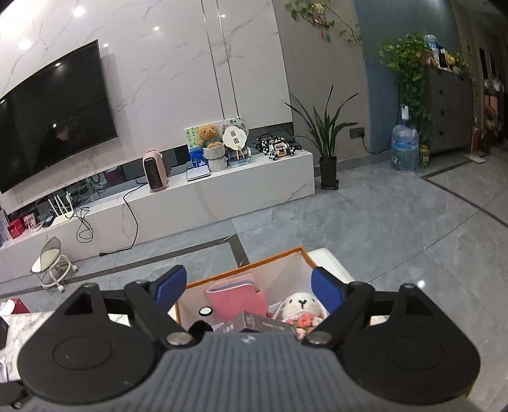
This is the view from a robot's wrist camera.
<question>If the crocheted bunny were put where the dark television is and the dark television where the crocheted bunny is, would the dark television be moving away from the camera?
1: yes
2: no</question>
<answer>2: no</answer>
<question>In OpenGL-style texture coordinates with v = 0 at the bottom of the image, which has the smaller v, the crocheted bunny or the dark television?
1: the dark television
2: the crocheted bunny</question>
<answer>2: the crocheted bunny</answer>
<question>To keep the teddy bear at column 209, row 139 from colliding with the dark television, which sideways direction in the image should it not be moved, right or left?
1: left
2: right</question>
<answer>1: left</answer>
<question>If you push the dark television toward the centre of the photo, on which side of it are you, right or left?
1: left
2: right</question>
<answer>1: left</answer>
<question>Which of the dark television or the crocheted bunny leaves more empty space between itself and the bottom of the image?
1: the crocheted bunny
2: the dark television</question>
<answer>2: the dark television</answer>
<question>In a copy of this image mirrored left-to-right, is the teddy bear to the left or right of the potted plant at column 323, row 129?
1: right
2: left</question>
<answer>1: right</answer>
